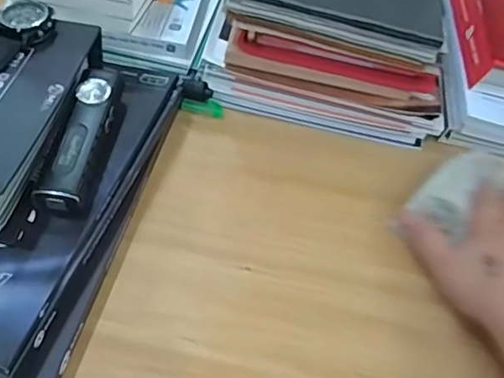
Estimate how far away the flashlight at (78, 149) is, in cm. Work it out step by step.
Endpoints: (113, 70), (54, 210)
Actual size ≈ 12.2 cm
Apparent size = √((113 - 54)² + (210 - 70)²) = 152 px
Focal length ≈ 560 px
Distance from the camera = focal length × actual size / apparent size = 560 × 12.2 / 152 = 44.9 cm
